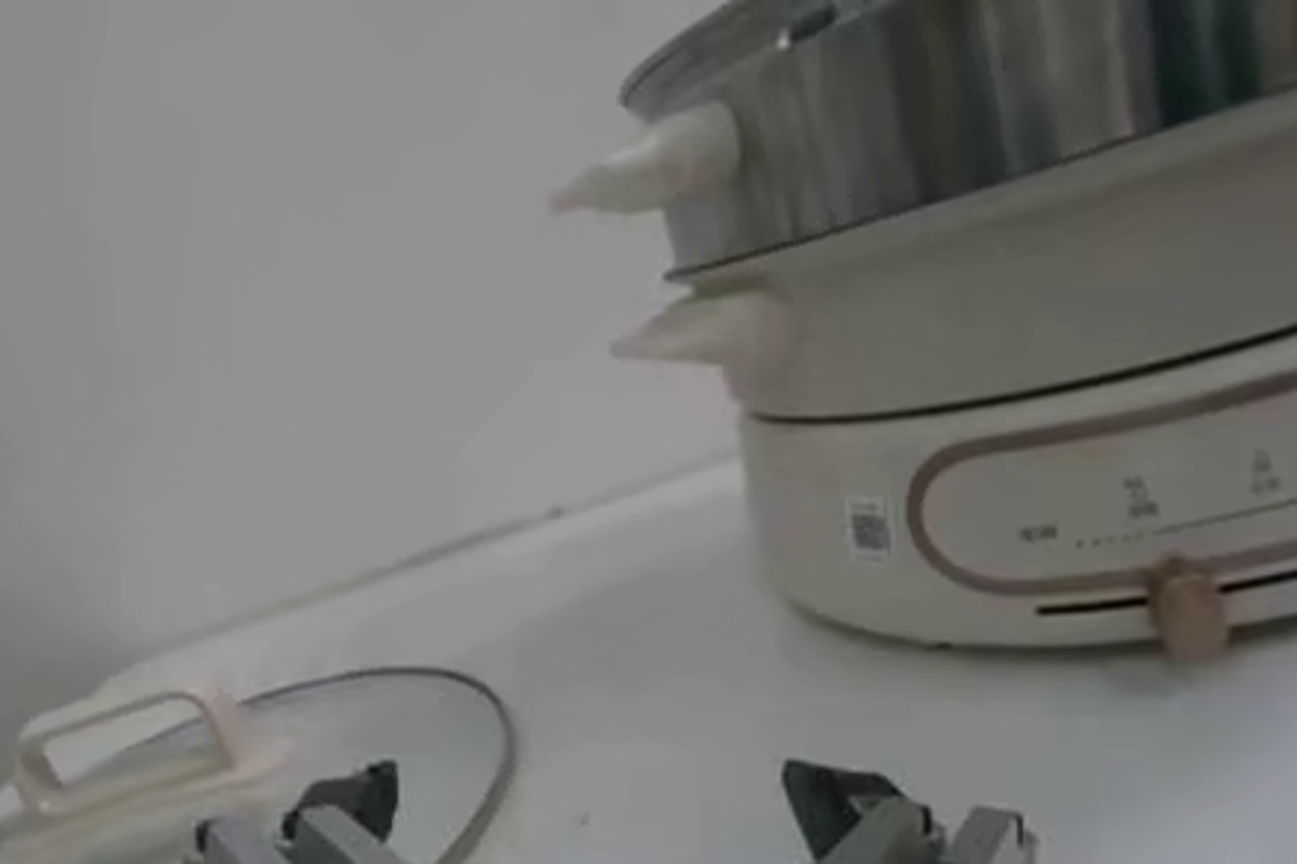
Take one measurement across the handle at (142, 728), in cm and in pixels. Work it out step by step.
Actual span ≈ 4.3 cm
Endpoints: (134, 684), (153, 789)
Span in the image = √((153 - 134)² + (789 - 684)²) = 107 px
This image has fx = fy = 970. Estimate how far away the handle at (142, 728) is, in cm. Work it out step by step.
Depth = focal length · actual span / span in the image = 970 · 4.3 / 107 = 39.0 cm
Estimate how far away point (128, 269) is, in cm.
65.1
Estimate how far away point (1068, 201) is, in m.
0.247
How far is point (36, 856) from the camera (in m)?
0.390
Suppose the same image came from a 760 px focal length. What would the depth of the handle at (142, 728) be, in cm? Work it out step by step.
Depth = focal length · actual span / span in the image = 760 · 4.3 / 107 = 30.5 cm
